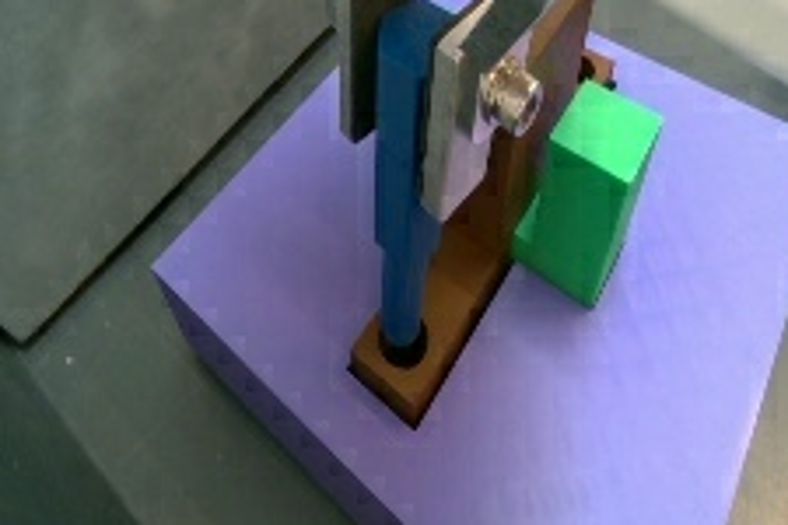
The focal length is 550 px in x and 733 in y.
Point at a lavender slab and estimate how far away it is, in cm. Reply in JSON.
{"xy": [565, 498], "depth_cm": 18.9}
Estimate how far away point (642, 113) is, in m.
0.196
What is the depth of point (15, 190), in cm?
29.5
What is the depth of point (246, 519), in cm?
24.7
